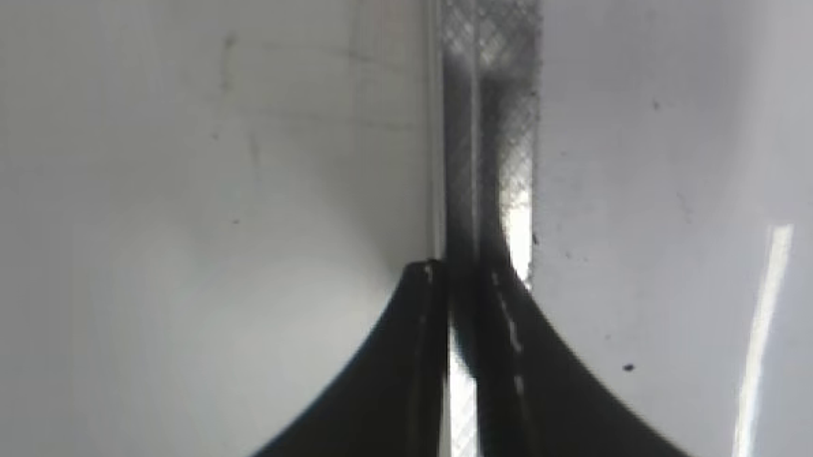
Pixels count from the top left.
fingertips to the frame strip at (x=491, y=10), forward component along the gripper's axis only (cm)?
1.1 cm
